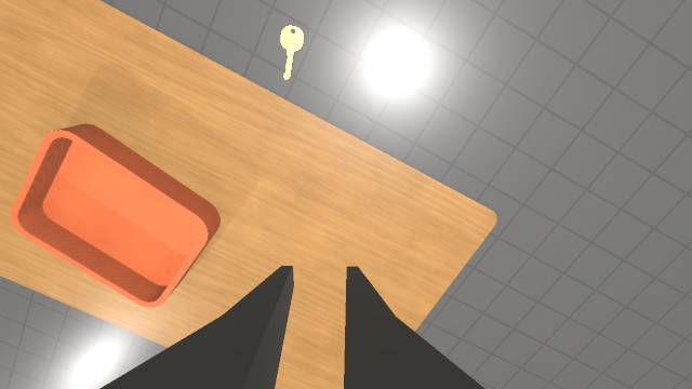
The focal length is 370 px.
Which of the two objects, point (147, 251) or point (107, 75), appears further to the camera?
point (147, 251)

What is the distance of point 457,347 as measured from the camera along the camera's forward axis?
42.6 cm

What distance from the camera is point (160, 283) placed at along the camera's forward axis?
411mm

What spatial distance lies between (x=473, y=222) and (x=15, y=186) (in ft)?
1.549

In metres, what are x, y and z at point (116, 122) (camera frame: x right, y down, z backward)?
(-0.220, -0.069, -0.352)

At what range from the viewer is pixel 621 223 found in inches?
14.31

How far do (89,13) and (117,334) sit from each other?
354mm

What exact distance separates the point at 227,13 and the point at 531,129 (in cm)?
28.8

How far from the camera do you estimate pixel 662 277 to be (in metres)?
0.382

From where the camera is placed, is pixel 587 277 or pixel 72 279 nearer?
pixel 587 277

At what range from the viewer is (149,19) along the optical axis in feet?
1.051

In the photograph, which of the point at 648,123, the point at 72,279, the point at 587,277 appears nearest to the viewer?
the point at 648,123

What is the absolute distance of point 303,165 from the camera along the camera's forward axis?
0.358 metres

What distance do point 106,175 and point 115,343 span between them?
0.724 feet

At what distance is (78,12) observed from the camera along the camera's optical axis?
1.050ft

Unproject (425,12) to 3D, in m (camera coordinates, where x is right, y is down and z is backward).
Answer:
(0.067, -0.153, -0.308)

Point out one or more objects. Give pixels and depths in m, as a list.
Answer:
- tray (112, 214): 0.384 m
- key (291, 45): 0.319 m

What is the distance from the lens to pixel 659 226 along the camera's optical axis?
1.190ft
